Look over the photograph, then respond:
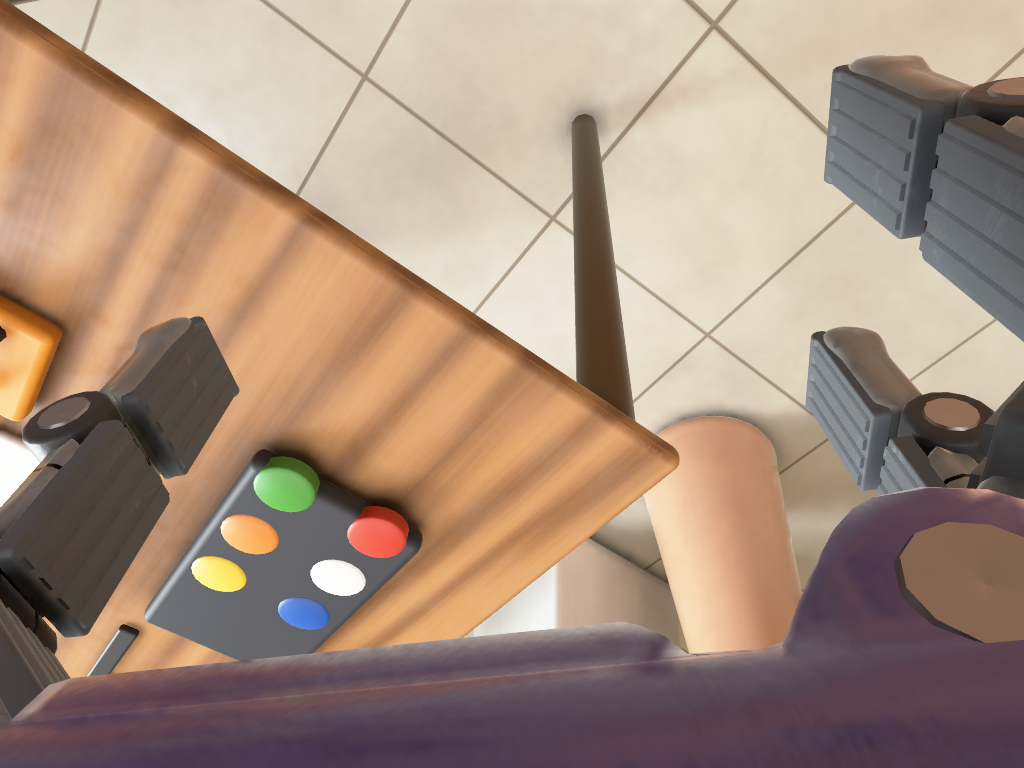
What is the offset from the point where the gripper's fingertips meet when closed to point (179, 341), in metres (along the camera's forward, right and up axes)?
(-0.008, -0.066, -0.008)

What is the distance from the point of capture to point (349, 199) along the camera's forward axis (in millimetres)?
1261

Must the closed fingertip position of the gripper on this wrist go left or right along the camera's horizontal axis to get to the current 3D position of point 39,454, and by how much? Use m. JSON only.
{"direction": "left", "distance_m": 0.080}

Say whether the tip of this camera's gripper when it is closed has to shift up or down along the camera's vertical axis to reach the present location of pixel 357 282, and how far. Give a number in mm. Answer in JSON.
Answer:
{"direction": "up", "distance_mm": 44}

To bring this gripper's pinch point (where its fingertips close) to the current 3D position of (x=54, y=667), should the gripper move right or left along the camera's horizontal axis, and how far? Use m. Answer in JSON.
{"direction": "left", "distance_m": 0.059}

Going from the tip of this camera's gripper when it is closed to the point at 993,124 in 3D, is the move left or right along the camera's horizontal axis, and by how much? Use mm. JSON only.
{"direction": "right", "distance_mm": 61}

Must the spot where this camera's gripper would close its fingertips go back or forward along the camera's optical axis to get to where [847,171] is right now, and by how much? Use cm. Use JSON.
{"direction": "back", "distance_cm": 2.7}

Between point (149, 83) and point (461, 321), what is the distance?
105.9cm

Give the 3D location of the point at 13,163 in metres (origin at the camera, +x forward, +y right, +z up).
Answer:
(0.377, -0.276, 0.122)

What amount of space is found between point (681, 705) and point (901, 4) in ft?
4.234

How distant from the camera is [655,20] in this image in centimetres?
105.8

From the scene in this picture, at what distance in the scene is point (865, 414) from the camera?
127mm

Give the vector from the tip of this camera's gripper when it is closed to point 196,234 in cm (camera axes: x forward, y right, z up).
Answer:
(24.9, -18.1, 7.0)

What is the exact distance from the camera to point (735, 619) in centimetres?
113.5

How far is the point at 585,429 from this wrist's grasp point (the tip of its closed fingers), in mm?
322

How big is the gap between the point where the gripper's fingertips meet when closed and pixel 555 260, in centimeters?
118.2

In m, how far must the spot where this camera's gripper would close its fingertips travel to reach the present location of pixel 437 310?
0.274

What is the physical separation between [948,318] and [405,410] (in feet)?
4.156

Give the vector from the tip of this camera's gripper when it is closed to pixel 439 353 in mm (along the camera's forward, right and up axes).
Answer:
(286, -45, 3)

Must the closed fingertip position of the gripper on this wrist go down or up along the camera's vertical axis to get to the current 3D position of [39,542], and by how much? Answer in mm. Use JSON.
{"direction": "down", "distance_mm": 39}
